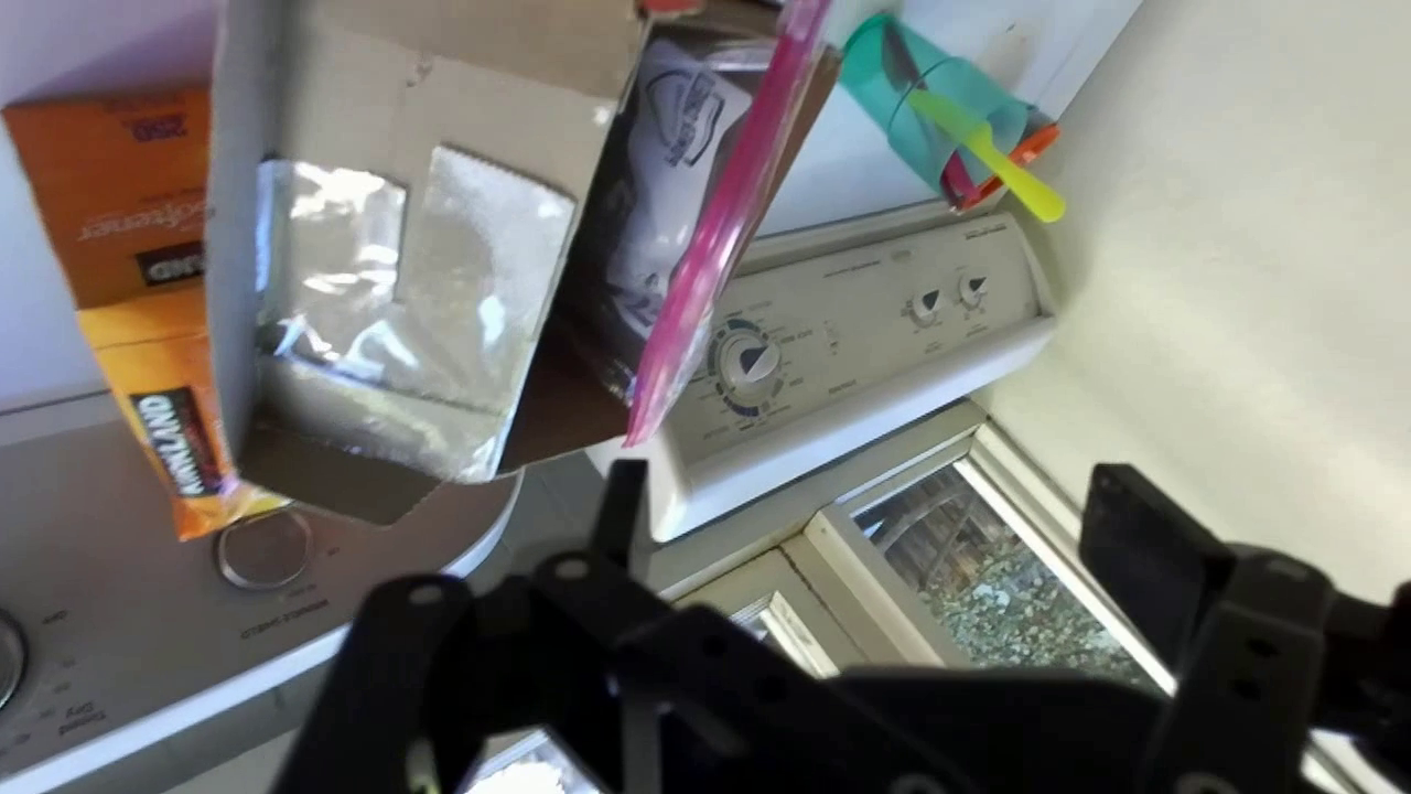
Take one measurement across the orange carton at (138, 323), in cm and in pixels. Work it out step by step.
True span ~ 17.3 cm
Edge pixels: (104, 94), (161, 477)
Apparent span = sqrt((161 - 104)**2 + (477 - 94)**2) = 387 px
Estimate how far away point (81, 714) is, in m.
0.437
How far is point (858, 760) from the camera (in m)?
0.072
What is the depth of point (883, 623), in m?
1.021
